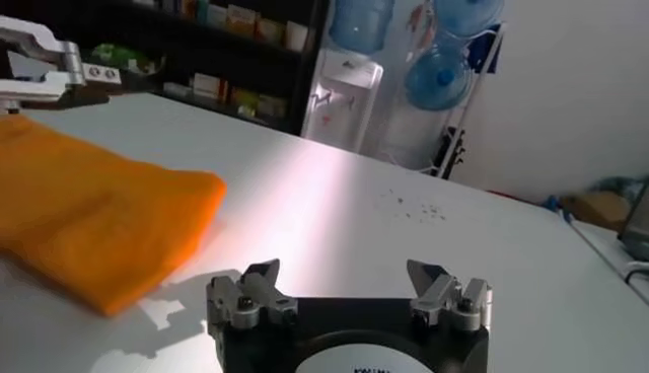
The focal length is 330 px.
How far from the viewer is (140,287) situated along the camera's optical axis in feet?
0.84

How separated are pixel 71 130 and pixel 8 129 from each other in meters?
0.10

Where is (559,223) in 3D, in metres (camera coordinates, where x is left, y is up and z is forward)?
(-0.430, -0.066, 0.613)

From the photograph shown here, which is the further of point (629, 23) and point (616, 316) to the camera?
point (629, 23)

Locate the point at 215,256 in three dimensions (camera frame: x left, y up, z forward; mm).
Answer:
(109, -67, 321)

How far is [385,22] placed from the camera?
4.818 ft

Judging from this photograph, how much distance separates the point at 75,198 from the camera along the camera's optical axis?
307 millimetres

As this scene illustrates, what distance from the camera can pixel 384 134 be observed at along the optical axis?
6.278 feet

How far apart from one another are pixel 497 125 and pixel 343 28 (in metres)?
1.02

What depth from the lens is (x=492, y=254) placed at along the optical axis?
453mm

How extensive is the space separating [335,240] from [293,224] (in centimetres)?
5.4

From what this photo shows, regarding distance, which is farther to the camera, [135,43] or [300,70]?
[135,43]

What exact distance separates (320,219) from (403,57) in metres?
1.30

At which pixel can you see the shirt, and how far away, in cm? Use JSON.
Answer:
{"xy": [92, 224], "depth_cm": 28.3}

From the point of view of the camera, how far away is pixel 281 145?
0.61 m

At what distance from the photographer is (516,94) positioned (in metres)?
1.78

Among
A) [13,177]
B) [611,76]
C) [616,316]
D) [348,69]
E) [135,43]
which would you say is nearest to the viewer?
[13,177]

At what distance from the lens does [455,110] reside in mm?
1817
